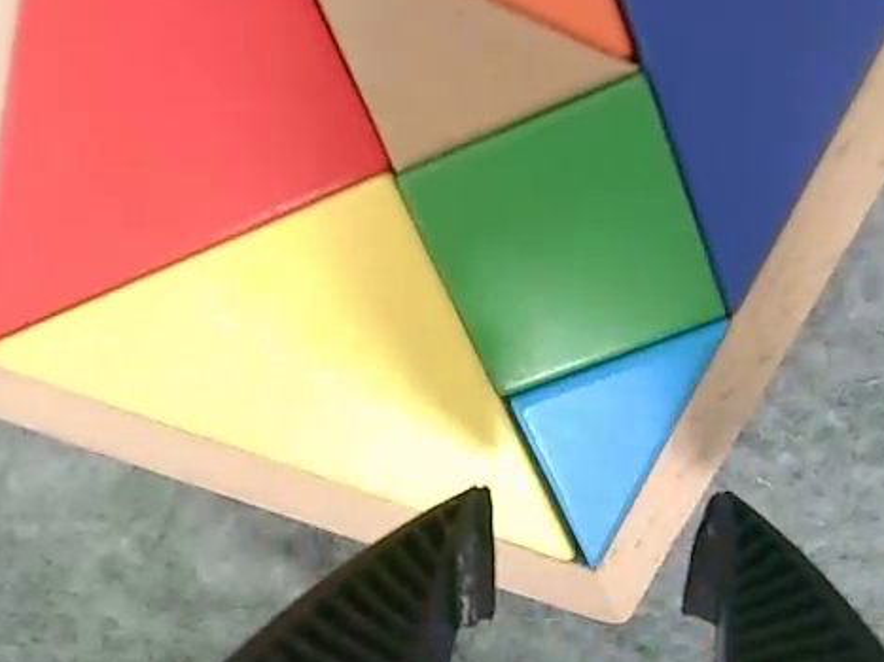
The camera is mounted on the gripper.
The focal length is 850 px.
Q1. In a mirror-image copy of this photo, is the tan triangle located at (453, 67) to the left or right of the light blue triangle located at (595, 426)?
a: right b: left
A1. a

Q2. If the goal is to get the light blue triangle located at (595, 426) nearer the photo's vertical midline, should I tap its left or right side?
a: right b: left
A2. a

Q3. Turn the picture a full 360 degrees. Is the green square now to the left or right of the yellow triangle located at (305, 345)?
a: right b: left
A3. a

